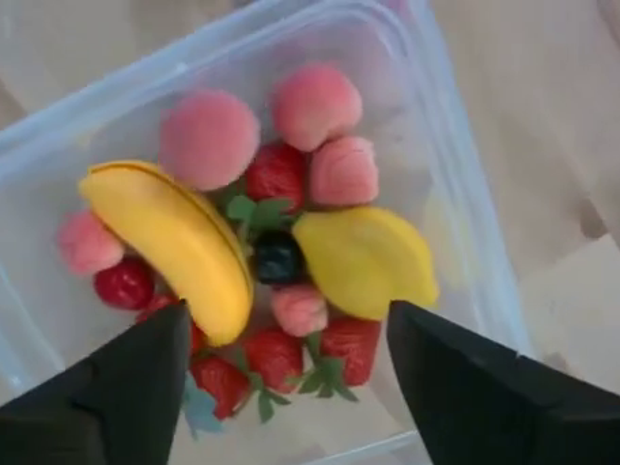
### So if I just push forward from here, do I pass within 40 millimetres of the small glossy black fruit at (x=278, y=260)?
yes

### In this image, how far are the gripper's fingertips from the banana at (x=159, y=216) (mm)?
81 millimetres

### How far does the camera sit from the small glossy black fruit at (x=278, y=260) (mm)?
185 millimetres

